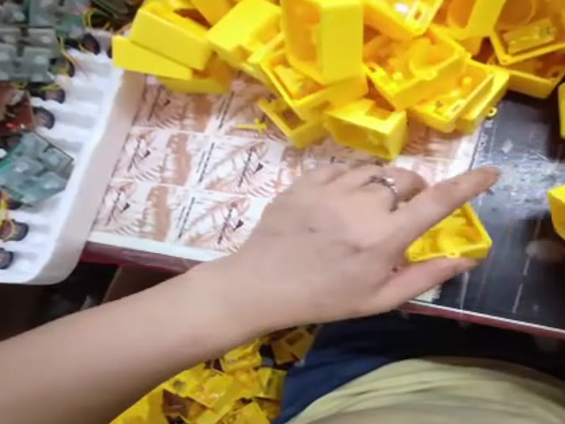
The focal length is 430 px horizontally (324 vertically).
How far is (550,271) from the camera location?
8.75 inches

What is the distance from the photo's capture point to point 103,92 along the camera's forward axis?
0.331 metres

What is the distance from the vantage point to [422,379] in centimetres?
29.8

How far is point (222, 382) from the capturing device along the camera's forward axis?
1.528 feet

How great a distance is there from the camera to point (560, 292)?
216mm

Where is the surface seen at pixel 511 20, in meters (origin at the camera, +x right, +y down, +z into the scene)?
(0.126, -0.137, 0.234)

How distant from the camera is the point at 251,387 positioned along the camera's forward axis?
1.571ft

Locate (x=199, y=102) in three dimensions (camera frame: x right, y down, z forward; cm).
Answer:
(-5.7, -10.2, 33.8)

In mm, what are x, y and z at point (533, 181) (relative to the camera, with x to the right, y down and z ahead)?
(151, -25, 241)

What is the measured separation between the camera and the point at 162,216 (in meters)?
0.319

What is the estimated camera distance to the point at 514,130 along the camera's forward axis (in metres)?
0.255

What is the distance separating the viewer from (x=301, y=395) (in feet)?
1.290
